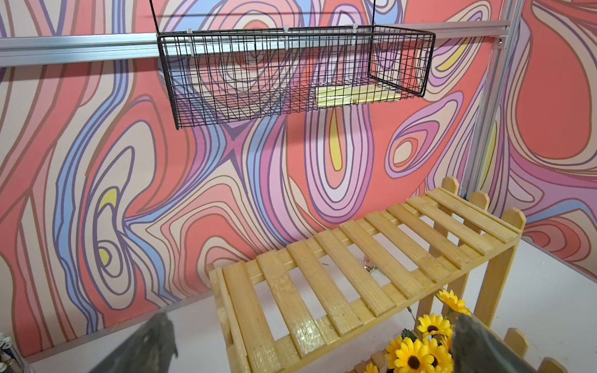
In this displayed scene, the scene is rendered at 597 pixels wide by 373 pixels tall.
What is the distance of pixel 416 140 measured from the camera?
727 millimetres

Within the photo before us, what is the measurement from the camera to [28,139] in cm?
41.3

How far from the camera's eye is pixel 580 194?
61.2cm

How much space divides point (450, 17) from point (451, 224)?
54.2 cm

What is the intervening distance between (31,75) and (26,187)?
155mm

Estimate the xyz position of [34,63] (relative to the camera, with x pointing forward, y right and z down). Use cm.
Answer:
(36.3, -33.6, -14.7)

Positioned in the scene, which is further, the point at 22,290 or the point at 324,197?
the point at 324,197

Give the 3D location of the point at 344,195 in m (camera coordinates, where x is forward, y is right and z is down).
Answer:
(0.698, 0.116, 0.021)

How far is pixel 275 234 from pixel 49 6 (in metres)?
0.511

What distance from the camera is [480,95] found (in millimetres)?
742

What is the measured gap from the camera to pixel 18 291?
0.481 meters

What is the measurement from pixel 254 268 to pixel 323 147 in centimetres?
40.8

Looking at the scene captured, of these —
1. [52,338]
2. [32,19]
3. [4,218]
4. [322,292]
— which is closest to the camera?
[322,292]

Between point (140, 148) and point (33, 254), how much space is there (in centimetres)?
22.7

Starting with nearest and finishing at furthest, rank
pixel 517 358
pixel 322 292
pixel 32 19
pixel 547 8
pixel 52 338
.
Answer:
pixel 517 358
pixel 322 292
pixel 32 19
pixel 52 338
pixel 547 8

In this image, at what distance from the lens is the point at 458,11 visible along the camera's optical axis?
0.614 meters

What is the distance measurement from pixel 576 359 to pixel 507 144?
0.478 m

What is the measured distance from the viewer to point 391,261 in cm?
25.5

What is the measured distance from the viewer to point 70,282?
50.8 centimetres

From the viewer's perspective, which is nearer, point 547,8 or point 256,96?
point 256,96

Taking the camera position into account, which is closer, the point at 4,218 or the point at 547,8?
the point at 4,218

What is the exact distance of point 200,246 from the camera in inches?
23.18

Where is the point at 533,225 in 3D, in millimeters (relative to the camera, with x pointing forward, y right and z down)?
(724, 617, 95)
